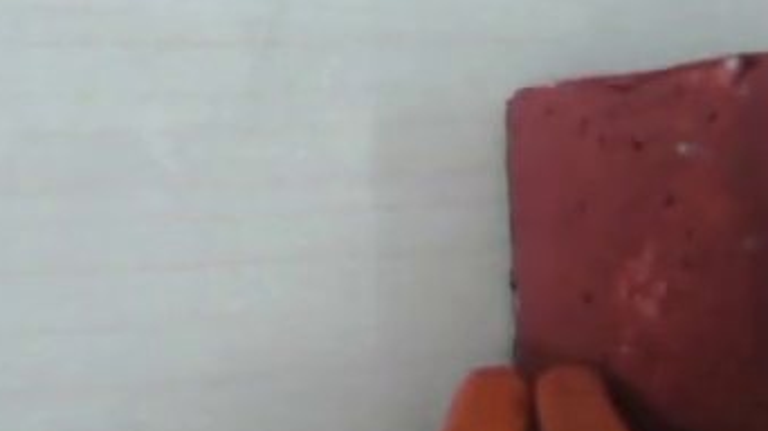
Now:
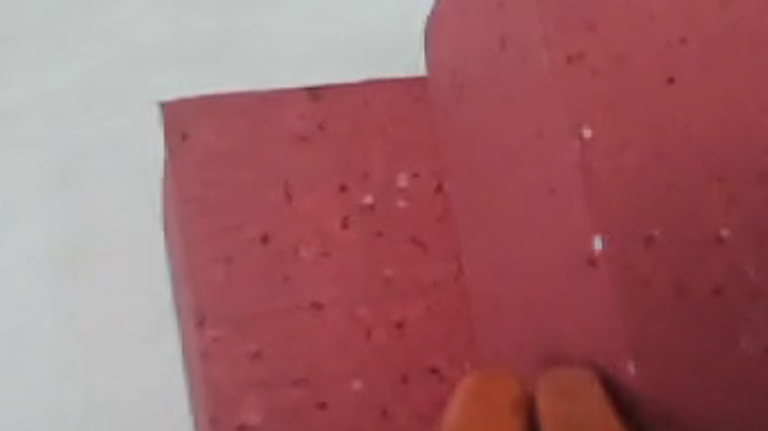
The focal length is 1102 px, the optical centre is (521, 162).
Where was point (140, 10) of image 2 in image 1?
out of view
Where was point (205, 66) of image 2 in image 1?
out of view
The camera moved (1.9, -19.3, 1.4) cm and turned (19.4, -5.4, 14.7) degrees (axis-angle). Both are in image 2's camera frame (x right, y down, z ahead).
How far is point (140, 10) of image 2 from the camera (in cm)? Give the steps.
Match in image 1: out of view, so can't triangulate
Estimated depth ≈ 22.4 cm
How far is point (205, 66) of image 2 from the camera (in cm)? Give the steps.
Match in image 1: out of view, so can't triangulate
Estimated depth ≈ 22.2 cm
